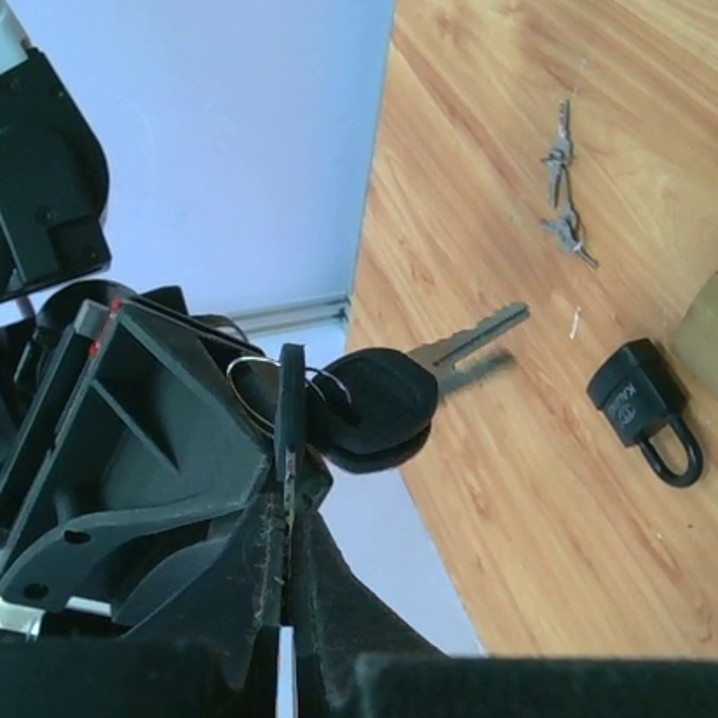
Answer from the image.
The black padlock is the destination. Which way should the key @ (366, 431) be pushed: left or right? right
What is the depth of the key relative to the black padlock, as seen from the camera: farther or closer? closer
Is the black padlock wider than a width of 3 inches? no
